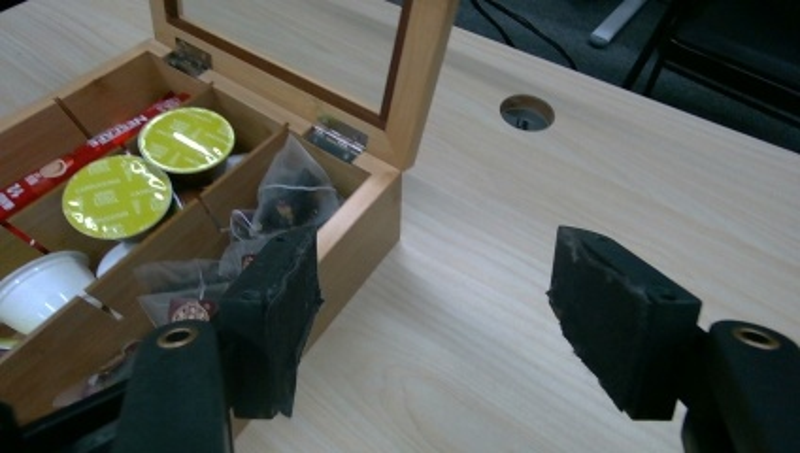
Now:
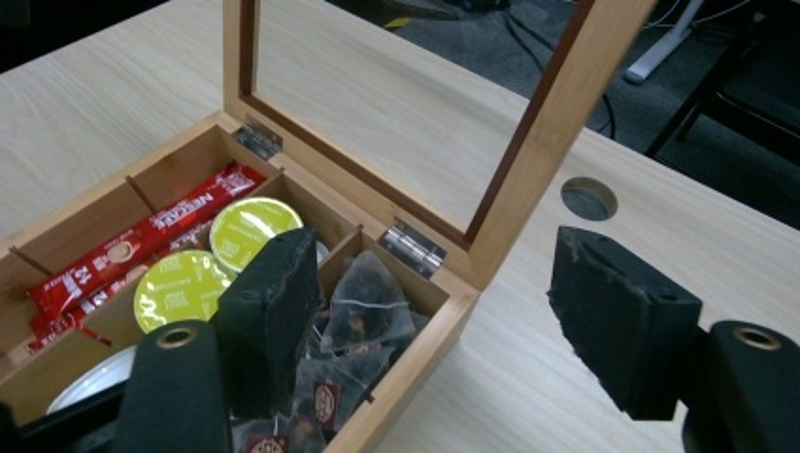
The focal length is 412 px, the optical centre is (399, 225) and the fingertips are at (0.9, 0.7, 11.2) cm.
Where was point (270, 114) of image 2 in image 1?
[198, 33]
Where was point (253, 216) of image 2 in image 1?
[183, 122]
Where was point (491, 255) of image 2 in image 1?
[405, 129]
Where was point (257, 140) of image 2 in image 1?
[188, 62]
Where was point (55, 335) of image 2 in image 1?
out of view
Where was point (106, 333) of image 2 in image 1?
[39, 237]
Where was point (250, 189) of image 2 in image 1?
[181, 104]
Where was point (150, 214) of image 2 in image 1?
[85, 140]
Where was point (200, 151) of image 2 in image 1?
[134, 80]
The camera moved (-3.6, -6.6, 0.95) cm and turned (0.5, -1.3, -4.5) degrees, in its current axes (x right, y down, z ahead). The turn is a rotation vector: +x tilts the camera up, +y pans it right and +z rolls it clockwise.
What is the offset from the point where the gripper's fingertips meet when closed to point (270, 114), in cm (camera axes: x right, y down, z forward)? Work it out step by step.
In image 1: (198, 33)
Lens distortion: small
With the camera's turn undone = (198, 33) rotated by (-0.5, 1.3, 4.5) degrees = (225, 25)
Shift in y = 25 - 114 = -89 px
Pixels from centre = 25 - 225 = -200 px
Depth = (focal length · move down - pixels from centre · move ahead) / shift = (412 · (-6.6) - (-200) · 0.95) / (-89) = (-2719.2 - (-190)) / (-89) = -2529.2 / (-89) = 28.4 cm
Right of the camera = (x - centre x) · depth / focal length = (270 - 399) · 28.4 / 412 = -8.9 cm
Down from the camera = (y - centre y) · depth / focal length = (114 - 225) · 28.4 / 412 = -7.7 cm
Offset = (right, down, depth) - fingertips = (-8.9, -7.7, 28.4) - (0.9, 0.7, 11.2) = (-9.8, -8.4, 17.2) cm
Would the fingertips close on that exact spot? no
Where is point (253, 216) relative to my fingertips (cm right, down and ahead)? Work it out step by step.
In image 1: (183, 122)
Lens distortion: small
With the camera's turn undone = (183, 122) rotated by (-0.5, 1.3, 4.5) degrees = (204, 111)
Shift in y = 111 - 216 = -105 px
Pixels from centre = 111 - 225 = -114 px
Depth = (focal length · move down - pixels from centre · move ahead) / shift = (412 · (-6.6) - (-114) · 0.95) / (-105) = (-2719.2 - (-108.3)) / (-105) = -2610.9 / (-105) = 24.9 cm
Right of the camera = (x - centre x) · depth / focal length = (253 - 399) · 24.9 / 412 = -8.8 cm
Down from the camera = (y - centre y) · depth / focal length = (216 - 225) · 24.9 / 412 = -0.5 cm
Offset = (right, down, depth) - fingertips = (-8.8, -0.5, 24.9) - (0.9, 0.7, 11.2) = (-9.7, -1.2, 13.7) cm
Would the fingertips close on that exact spot? no
